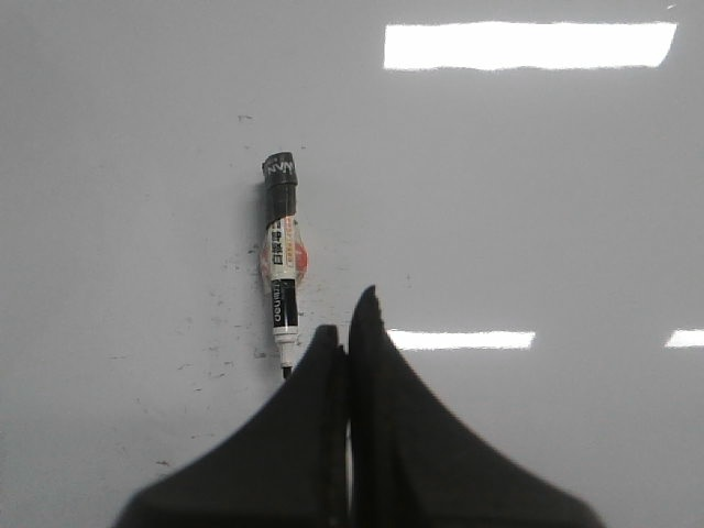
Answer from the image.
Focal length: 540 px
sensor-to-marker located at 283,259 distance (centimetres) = 32.3
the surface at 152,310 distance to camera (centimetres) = 33.7
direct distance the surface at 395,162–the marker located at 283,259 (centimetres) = 10.6
